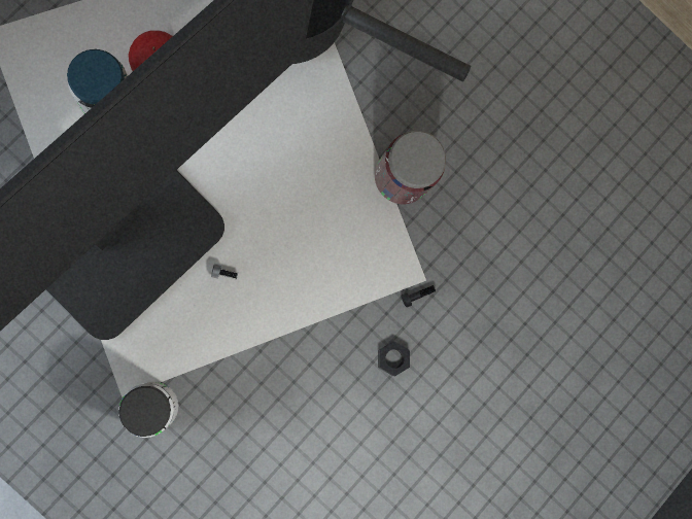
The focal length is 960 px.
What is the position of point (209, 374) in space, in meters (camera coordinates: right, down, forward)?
(-0.173, 0.145, 1.219)

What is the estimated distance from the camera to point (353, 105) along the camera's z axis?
1274mm

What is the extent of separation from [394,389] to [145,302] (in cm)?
33.7

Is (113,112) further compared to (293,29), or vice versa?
(293,29)

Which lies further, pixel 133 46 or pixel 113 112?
pixel 133 46

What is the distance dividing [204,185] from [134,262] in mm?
132

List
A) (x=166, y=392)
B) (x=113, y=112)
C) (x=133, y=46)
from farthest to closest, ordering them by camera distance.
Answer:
1. (x=133, y=46)
2. (x=166, y=392)
3. (x=113, y=112)

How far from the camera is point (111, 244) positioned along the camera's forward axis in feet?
3.97

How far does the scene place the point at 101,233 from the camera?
107.5cm

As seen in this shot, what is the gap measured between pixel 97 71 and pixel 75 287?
0.897 ft

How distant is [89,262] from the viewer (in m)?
1.21

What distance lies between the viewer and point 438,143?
3.793 ft

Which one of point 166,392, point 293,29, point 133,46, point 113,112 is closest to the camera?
point 113,112

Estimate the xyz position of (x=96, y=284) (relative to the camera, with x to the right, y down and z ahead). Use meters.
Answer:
(-0.311, 0.031, 1.204)

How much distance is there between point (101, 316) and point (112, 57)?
0.32 metres

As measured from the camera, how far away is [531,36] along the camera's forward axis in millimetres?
1314

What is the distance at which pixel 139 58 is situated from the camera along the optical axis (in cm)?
119.0

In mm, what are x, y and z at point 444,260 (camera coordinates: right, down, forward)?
(130, 1, 1268)

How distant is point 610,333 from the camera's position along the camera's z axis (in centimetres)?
128.2

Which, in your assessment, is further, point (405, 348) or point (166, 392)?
point (405, 348)

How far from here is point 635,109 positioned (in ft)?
4.33

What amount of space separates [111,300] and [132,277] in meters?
0.04

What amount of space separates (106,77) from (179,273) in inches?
10.24
